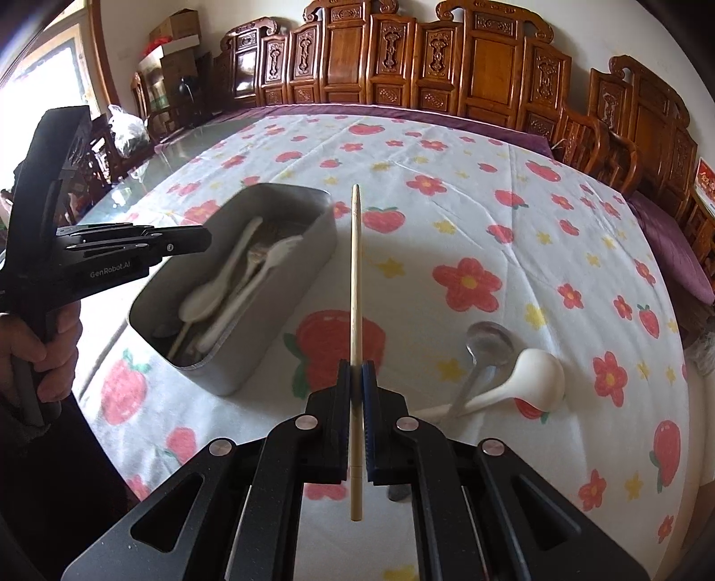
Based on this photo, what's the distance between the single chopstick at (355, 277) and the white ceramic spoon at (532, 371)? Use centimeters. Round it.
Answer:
About 14 centimeters.
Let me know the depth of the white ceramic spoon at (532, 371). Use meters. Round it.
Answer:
About 0.17 meters from the camera.
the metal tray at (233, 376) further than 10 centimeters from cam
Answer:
Yep
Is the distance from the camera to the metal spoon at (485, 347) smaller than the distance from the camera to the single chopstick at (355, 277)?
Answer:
Nope
